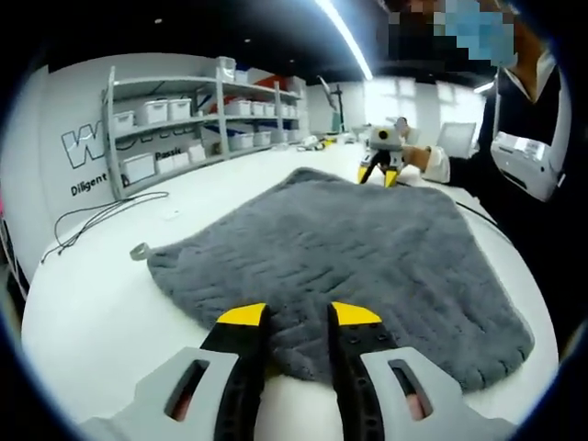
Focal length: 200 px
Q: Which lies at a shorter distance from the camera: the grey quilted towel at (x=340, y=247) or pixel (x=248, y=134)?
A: The grey quilted towel at (x=340, y=247)
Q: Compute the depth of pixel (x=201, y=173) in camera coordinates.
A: Roughly 0.83 m
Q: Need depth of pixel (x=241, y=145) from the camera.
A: Roughly 2.94 m
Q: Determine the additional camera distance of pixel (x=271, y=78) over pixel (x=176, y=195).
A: Roughly 3.39 m
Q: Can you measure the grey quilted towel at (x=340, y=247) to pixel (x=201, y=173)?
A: Roughly 0.86 m
